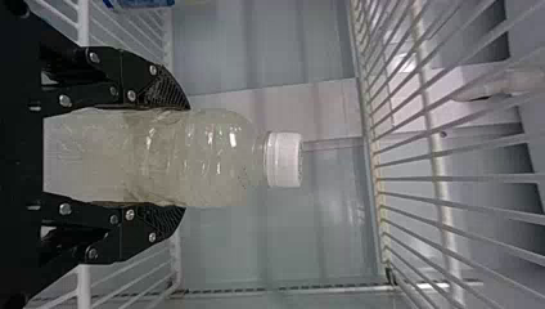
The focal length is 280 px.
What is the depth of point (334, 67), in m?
0.403
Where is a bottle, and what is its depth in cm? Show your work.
Position in the image: (221, 157)
Endpoints: (172, 111), (172, 204)
Size in pixels = 204 − 111 = 93 px
True size ≈ 5.0 cm
Depth = focal length × true size ÷ size in pixels = 280 × 5.0 ÷ 93 = 15.1 cm
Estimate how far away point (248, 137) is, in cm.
14.9
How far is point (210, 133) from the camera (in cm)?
14.4
